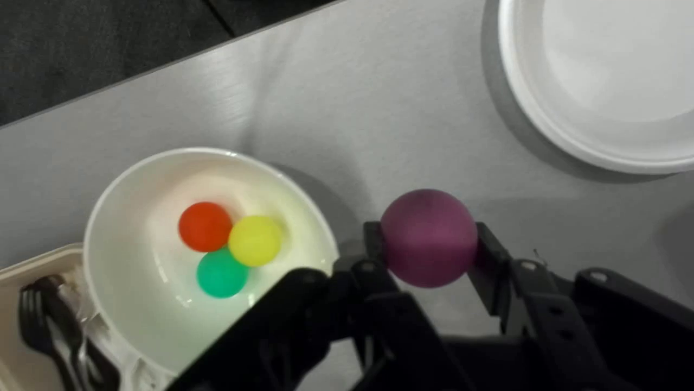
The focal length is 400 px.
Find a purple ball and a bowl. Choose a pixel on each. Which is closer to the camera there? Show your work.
Purple ball: pixel (430, 238), depth ≈ 14.7 cm
Bowl: pixel (127, 256), depth ≈ 30.4 cm
Depths: 14.7 < 30.4
Closer: purple ball
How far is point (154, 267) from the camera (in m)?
0.322
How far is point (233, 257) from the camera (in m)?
0.315
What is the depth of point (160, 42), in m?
1.075
